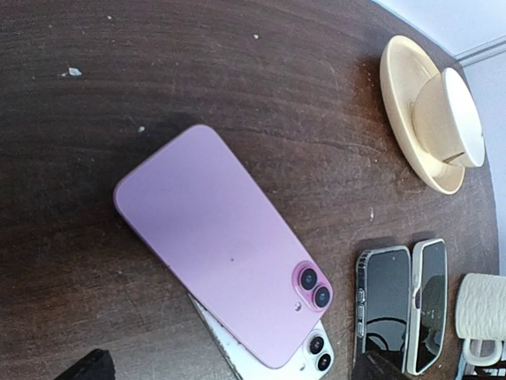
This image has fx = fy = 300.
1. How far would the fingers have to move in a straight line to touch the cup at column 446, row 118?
About 29.4 centimetres.
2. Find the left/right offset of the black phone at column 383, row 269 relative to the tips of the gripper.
12.8 centimetres to the right, roughly.
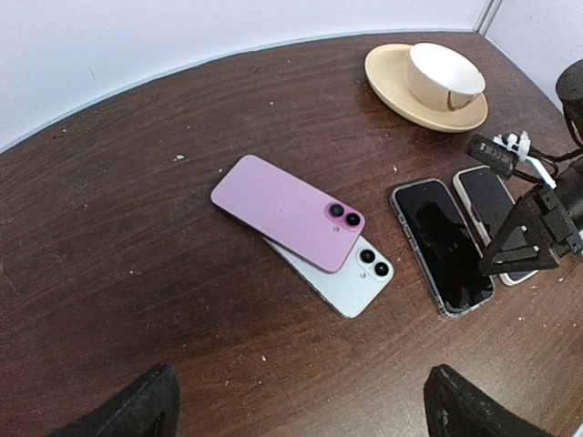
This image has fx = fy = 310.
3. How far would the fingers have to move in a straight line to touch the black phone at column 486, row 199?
About 33.5 centimetres.
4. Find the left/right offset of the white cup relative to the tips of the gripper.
19.1 centimetres to the right, roughly.
